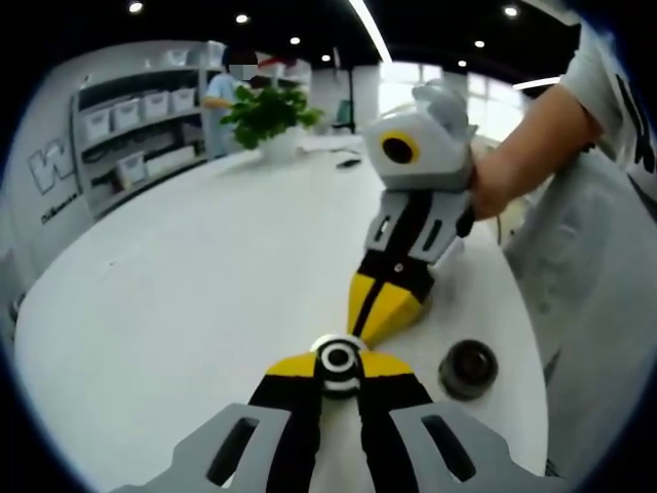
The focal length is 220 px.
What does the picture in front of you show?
A gripper with yellow-tipped jaws holds a small round part over a white table while a person holds a second, similar gripper against it, with shelves and a plant in the background.
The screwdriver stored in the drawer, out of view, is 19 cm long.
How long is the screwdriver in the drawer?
The screwdriver in the drawer is 19 cm long.
How far into the scene is the spot at (x=282, y=85), counting from the camera in cm? Use a full sentence.
Along the camera's viewing axis, the spot at (x=282, y=85) is 302.7 cm out.
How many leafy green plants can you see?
Just one.
Estimate the real-world distance between the spot at (x=451, y=140) and the point at pixel (x=338, y=355). Use cm. Use a full sentence.
distance from the spot at (x=451, y=140) to the point at pixel (x=338, y=355) is roughly 16.1 cm
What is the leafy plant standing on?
The leafy plant is standing on the white table.
